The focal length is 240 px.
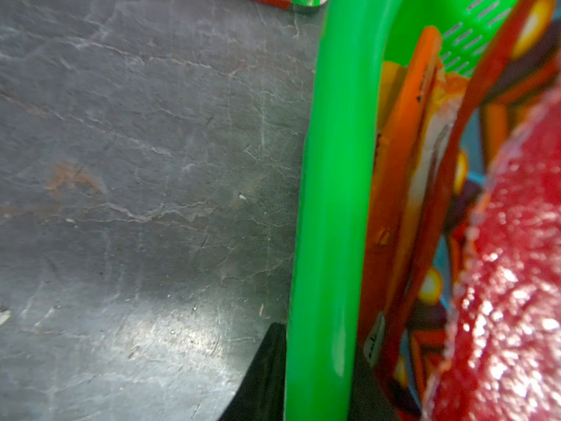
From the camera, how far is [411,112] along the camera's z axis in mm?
94

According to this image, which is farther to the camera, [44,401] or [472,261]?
[44,401]

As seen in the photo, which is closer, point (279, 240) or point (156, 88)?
point (156, 88)

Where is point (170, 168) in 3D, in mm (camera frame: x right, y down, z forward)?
(-55, -20, 127)

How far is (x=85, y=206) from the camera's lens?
118 mm

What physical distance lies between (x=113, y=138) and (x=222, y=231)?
2.58 inches

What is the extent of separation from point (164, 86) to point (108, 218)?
0.065 meters

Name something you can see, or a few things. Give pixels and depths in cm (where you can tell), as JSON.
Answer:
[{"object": "glossy red candy bag", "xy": [548, 237], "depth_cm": 4.7}, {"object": "orange candy pack", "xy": [406, 146], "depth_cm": 9.9}, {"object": "green basket", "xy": [330, 219]}]

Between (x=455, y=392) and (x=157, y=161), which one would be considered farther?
(x=157, y=161)

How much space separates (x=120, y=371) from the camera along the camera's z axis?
0.128 metres

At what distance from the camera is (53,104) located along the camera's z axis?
111 millimetres

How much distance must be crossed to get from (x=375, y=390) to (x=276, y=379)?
0.089 feet

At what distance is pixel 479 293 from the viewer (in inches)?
2.23

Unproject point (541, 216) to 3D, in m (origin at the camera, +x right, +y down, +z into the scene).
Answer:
(0.060, 0.001, 0.048)

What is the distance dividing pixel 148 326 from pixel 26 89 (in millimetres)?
111

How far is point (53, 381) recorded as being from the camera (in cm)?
12.0

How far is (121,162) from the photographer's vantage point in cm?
12.0

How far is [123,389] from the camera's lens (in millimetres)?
129
